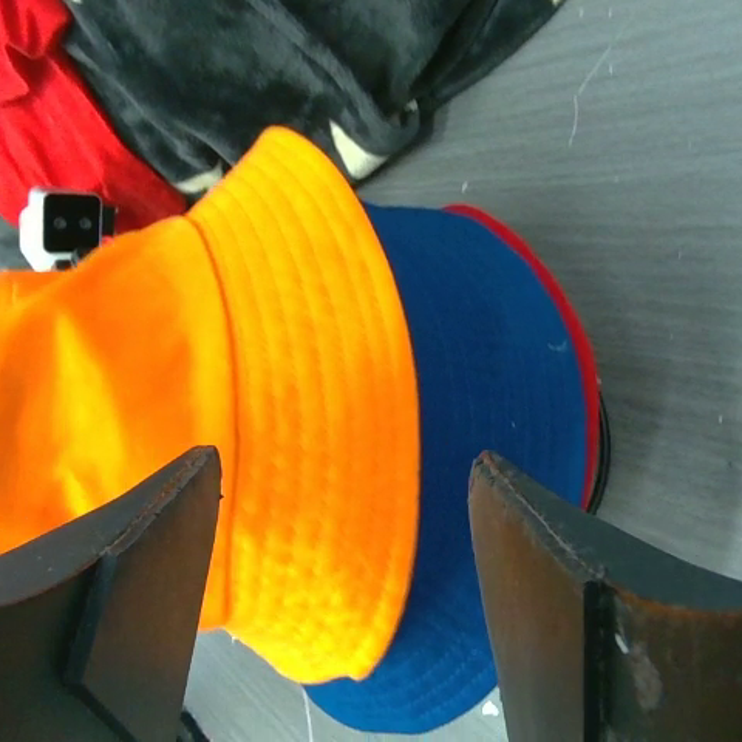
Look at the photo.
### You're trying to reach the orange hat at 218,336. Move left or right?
Left

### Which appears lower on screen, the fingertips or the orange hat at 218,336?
The fingertips

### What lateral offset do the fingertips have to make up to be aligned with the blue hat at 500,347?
5.8 cm to the right

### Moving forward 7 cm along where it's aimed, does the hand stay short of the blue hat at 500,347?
Yep

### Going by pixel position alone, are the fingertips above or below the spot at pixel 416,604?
Above

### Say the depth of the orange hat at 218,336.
Roughly 20.0 cm

